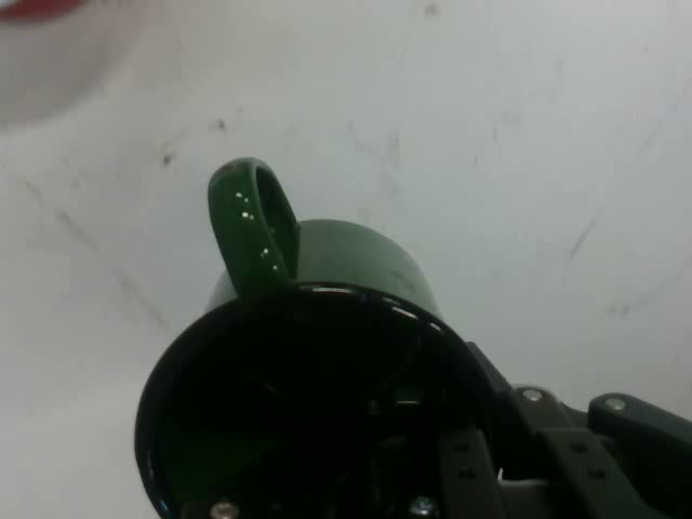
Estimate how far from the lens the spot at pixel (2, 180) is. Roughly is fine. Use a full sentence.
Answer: Seen from the camera, the spot at pixel (2, 180) lies at a depth of 37cm.
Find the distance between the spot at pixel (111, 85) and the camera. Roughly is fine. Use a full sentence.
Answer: The spot at pixel (111, 85) appears at a camera distance of 36cm.
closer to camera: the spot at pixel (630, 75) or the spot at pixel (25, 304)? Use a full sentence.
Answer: In the depth comparison of the spot at pixel (630, 75) and the spot at pixel (25, 304), the closer one is the spot at pixel (630, 75).
